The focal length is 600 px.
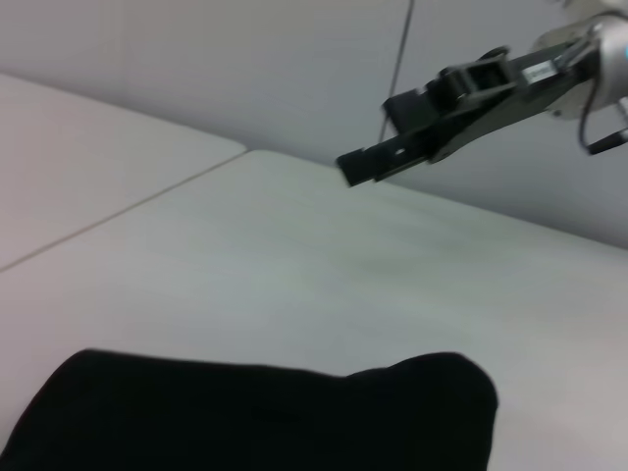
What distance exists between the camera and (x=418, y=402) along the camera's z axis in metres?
0.347

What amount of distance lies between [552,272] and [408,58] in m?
0.311

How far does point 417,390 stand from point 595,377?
172 millimetres

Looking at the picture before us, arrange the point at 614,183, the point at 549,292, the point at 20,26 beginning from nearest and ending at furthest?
the point at 549,292 → the point at 614,183 → the point at 20,26

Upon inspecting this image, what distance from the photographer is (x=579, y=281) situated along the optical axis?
600mm

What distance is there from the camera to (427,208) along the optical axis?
0.716 m

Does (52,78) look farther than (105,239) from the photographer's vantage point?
Yes

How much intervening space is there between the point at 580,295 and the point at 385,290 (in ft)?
0.661

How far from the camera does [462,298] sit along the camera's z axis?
0.522m

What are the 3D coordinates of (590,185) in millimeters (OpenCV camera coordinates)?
(337, -63, 718)

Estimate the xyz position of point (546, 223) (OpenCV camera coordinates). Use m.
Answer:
(0.296, -0.019, 0.746)

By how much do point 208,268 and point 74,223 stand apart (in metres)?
0.128

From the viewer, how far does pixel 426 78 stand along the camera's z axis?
0.739m

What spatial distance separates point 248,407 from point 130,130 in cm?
54.2

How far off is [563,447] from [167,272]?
30.2 cm

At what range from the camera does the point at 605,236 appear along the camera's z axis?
2.390 feet

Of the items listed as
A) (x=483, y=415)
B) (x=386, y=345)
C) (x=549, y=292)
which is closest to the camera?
(x=483, y=415)

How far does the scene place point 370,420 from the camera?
0.330 m

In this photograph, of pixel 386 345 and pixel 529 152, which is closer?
pixel 386 345

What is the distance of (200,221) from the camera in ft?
1.858

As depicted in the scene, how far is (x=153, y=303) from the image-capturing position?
1.393 ft

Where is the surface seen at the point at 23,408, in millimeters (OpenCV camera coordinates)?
(-148, 89, 314)

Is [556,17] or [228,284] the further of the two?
[556,17]
